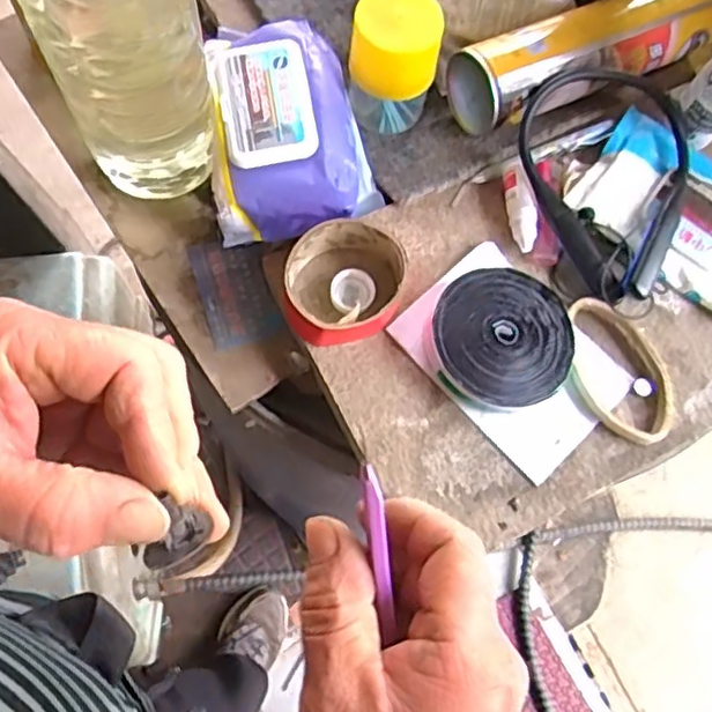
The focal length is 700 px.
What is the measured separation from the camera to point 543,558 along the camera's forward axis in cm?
141.5

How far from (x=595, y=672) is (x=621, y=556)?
228 mm

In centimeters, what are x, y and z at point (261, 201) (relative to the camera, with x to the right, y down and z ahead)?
(-6.5, -10.6, 48.4)

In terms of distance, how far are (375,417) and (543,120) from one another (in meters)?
0.275

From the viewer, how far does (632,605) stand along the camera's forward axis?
1.393m

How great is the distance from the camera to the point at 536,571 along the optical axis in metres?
1.411

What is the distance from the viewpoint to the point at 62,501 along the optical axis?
20.8 centimetres

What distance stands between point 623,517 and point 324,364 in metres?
1.145

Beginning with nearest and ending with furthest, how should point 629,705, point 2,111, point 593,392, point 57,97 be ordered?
point 593,392 → point 57,97 → point 629,705 → point 2,111

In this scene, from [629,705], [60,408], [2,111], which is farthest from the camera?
[2,111]

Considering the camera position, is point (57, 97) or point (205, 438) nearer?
point (57, 97)

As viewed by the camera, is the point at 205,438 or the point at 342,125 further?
the point at 205,438

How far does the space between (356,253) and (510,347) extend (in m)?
0.128

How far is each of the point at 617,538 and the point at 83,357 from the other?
54.94 inches

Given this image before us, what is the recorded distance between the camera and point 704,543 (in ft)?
4.600

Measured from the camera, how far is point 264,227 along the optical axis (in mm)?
500

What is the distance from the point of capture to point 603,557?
1414mm

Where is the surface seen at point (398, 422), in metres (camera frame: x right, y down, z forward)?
(0.029, 0.045, 0.479)

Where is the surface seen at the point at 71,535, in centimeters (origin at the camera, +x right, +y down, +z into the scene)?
(-8.5, 5.4, 21.0)

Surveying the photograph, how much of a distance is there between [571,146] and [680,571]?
1139 mm

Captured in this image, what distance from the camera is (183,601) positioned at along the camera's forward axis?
1.313m

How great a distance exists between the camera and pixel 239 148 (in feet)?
1.594

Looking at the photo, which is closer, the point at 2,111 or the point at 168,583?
the point at 168,583
